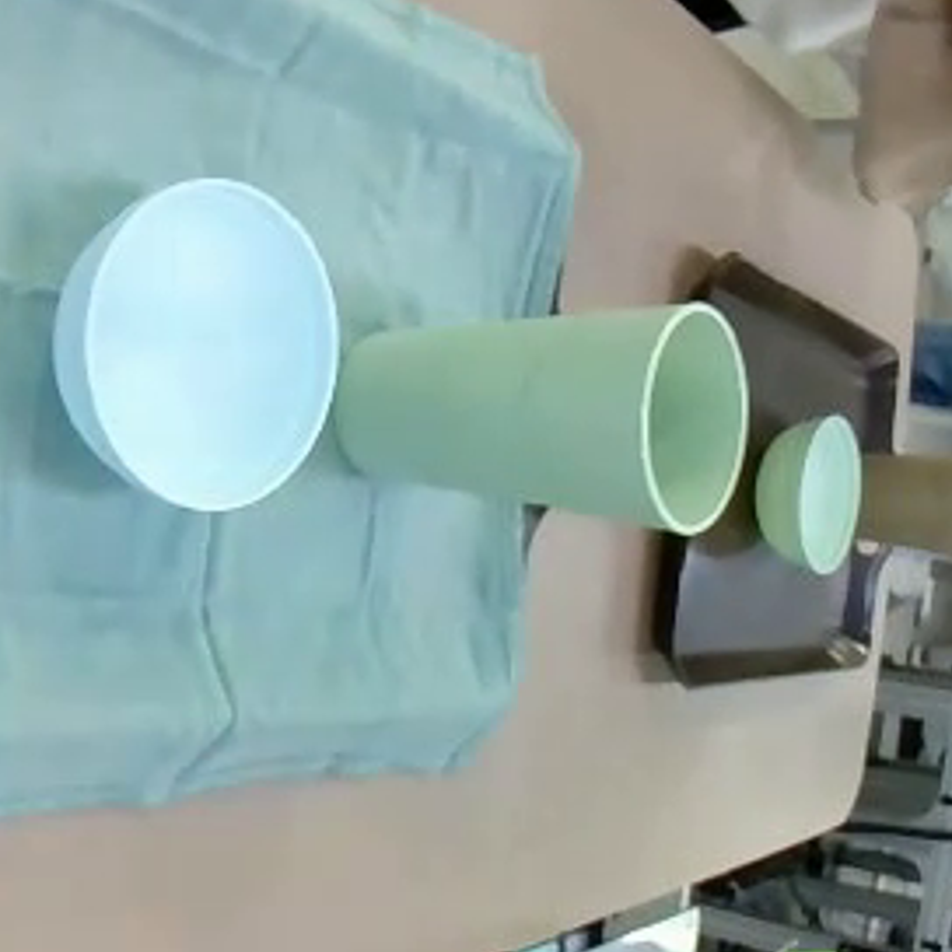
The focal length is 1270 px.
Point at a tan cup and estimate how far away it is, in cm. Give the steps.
Position in the image: (939, 502)
Edges: (941, 456), (941, 554)
Apparent size = 554 - 456 = 98 px
Real size: about 7.6 cm
Depth = focal length * real size / apparent size = 1270 * 7.6 / 98 = 98.5 cm
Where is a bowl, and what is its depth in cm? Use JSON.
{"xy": [194, 344], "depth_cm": 44.5}
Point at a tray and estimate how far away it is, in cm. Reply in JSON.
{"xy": [747, 614], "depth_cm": 94.6}
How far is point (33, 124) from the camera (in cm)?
40.9
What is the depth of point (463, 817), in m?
0.756
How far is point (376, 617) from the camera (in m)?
0.583
